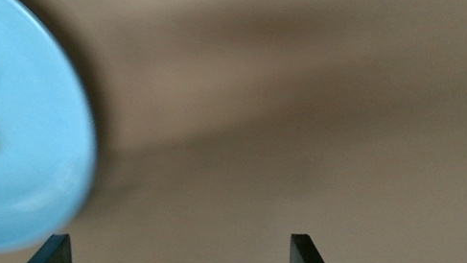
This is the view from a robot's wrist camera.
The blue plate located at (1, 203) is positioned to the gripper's left.
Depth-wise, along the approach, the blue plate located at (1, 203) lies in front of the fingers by 10 cm.
